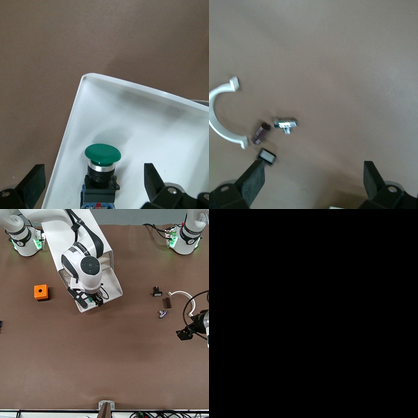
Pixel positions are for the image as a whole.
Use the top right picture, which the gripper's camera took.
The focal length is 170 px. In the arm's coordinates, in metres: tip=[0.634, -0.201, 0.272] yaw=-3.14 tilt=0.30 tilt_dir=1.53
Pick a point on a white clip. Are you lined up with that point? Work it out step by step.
White clip: at (209, 110)
Spot straight below the gripper: (321, 88)
Error right in the image: about -0.295 m
Error up in the image: about -0.054 m
Image right, in the arm's axes = (cos(yaw), sin(yaw)) = (cos(-3.14), sin(-3.14)) = (-1.000, -0.002)
Image up, in the arm's axes = (-sin(yaw), cos(yaw)) = (0.002, -1.000)
Move = error right * image right + error up * image up = -0.295 * (-1.000, -0.002) + (-0.054) * (0.002, -1.000) = (0.295, 0.055) m
Goal = tip + move = (0.634, -0.201) + (0.295, 0.055) = (0.929, -0.146) m
Length of the move = sqrt(0.295^2 + 0.055^2) = 0.300 m
Lined up (within 0.02 m)? 0.300 >= 0.02, so no
